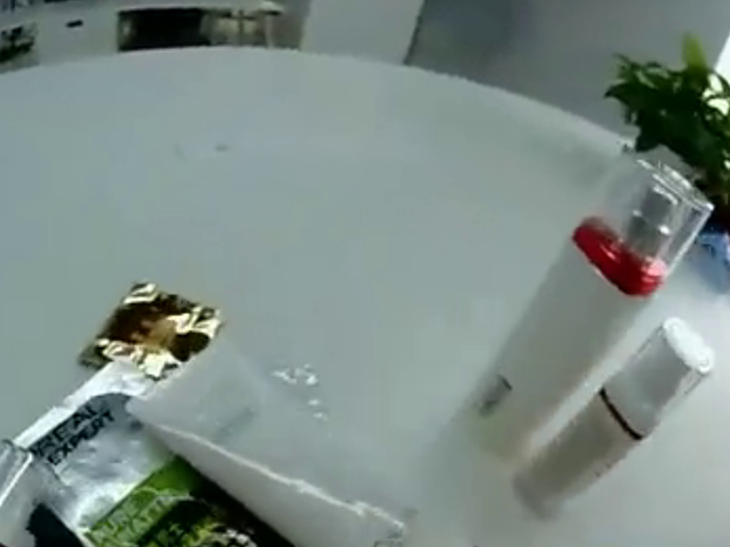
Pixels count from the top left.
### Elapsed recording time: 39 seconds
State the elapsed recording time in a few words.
39 seconds

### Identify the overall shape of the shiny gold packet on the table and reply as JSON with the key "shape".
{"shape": "square"}

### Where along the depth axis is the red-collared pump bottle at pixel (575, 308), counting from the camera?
17 cm

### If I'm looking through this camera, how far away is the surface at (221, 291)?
26 cm

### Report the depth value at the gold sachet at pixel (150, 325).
23 cm

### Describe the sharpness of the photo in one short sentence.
The photo is soft and somewhat blurry.

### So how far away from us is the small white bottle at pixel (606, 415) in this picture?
15 cm

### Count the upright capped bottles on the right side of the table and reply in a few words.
Two bottles

